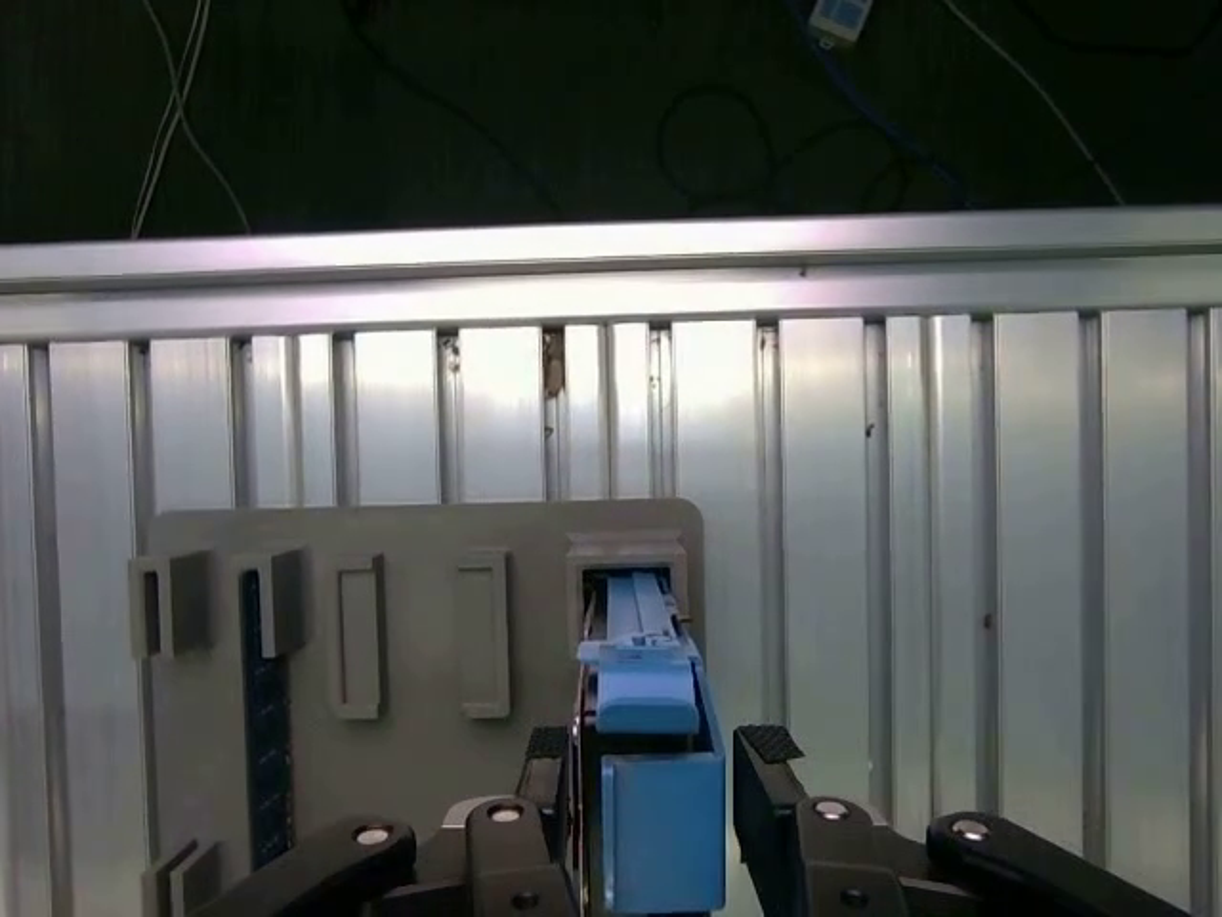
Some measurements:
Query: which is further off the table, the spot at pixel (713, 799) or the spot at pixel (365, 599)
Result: the spot at pixel (713, 799)
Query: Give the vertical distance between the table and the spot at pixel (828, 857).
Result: around 18.9 centimetres
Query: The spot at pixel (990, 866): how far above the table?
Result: around 18.2 centimetres
